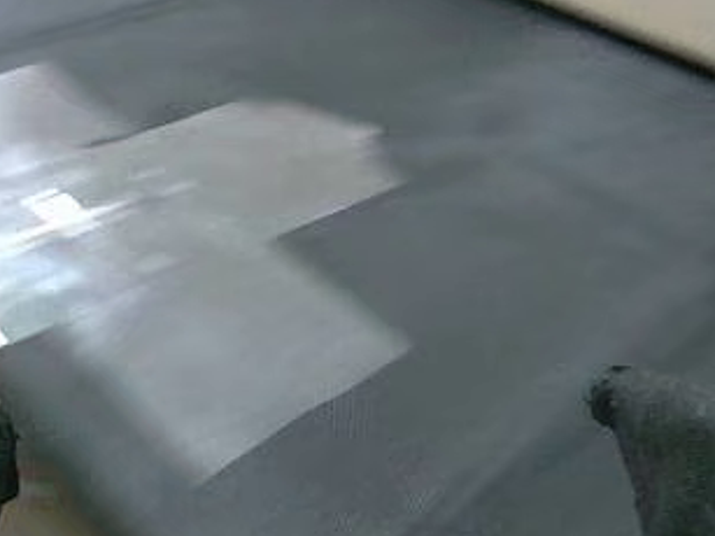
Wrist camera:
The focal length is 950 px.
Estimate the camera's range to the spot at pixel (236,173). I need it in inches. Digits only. 9
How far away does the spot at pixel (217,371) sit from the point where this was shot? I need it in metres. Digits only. 0.18
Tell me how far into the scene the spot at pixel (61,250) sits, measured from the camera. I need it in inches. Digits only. 8
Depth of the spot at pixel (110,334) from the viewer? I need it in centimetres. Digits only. 19
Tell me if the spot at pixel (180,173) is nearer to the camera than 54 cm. Yep.
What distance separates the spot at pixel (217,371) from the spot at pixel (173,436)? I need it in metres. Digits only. 0.02
